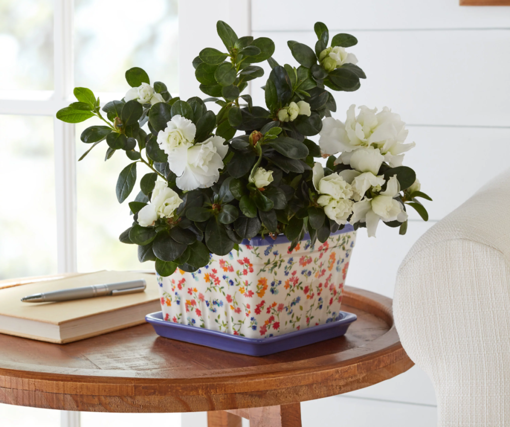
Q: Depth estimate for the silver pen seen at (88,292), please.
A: Roughly 101.1 cm
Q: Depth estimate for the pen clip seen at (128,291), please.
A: Roughly 103.8 cm
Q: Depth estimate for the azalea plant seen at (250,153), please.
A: Roughly 81.4 cm
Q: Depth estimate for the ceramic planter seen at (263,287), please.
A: Roughly 86.8 cm
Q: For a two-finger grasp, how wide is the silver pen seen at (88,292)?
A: Roughly 1.3 cm
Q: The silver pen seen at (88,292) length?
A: Roughly 14.1 cm
